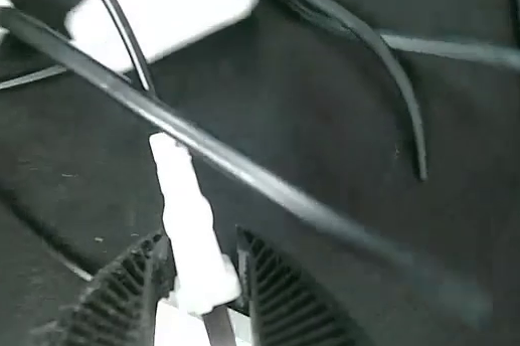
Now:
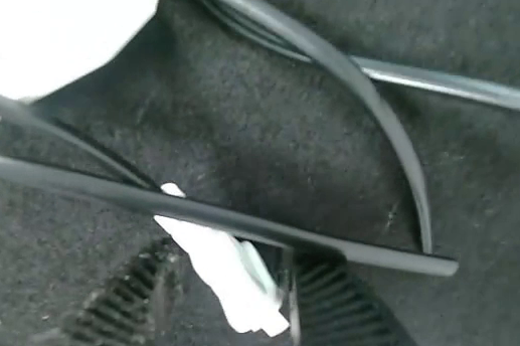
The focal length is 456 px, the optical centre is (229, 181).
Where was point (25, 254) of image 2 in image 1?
[124, 179]
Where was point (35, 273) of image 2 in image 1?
[130, 194]
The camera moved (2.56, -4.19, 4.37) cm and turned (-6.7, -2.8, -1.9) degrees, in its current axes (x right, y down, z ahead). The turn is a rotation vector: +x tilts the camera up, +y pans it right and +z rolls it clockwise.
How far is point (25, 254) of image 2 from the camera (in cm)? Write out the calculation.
In image 1: (124, 179)
Lens distortion: small
With the camera's turn undone = (124, 179) rotated by (6.7, 2.8, 1.9) degrees = (148, 123)
Disparity in y = 123 - 254 = -131 px
Pixels from centre = 123 - 181 = -58 px
Depth = (focal length * move down - pixels from centre * move ahead) / disparity = (456 * (-4.19) - (-58) * 4.37) / (-131) = (-1910.64 - (-253.46)) / (-131) = -1657.18 / (-131) = 12.7 cm
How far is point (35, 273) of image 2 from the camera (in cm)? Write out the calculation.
In image 1: (130, 194)
Lens distortion: small
With the camera's turn undone = (130, 194) rotated by (6.7, 2.8, 1.9) degrees = (153, 138)
Disparity in y = 138 - 273 = -135 px
Pixels from centre = 138 - 181 = -43 px
Depth = (focal length * move down - pixels from centre * move ahead) / disparity = (456 * (-4.19) - (-43) * 4.37) / (-135) = (-1910.64 - (-187.91)) / (-135) = -1722.73 / (-135) = 12.8 cm
